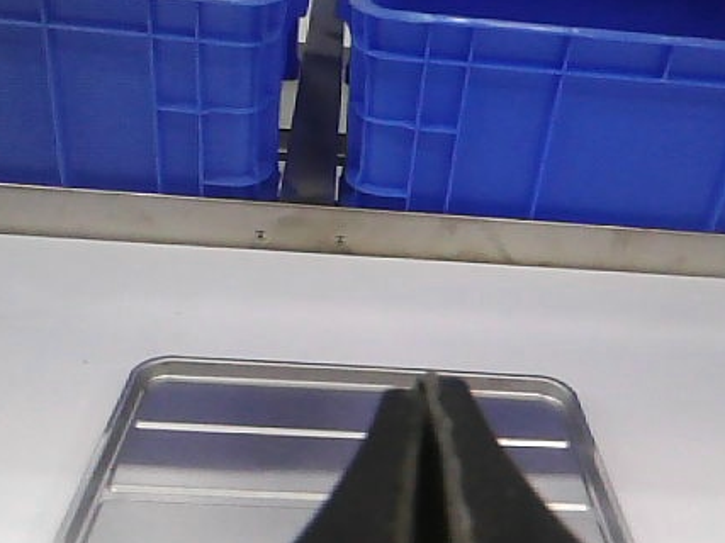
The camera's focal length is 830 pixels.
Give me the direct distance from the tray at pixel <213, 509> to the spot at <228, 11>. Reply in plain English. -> About 27.9 cm, straight-line.
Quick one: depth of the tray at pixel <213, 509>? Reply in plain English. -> 36.3 cm from the camera.
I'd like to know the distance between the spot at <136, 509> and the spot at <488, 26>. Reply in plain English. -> approx 31.6 cm
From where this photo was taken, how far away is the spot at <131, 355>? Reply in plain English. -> Close to 47.2 cm.
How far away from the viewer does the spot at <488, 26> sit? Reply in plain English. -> Somewhere near 47.8 cm.
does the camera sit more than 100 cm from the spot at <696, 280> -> no
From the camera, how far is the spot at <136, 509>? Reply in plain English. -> Somewhere near 36.2 cm.
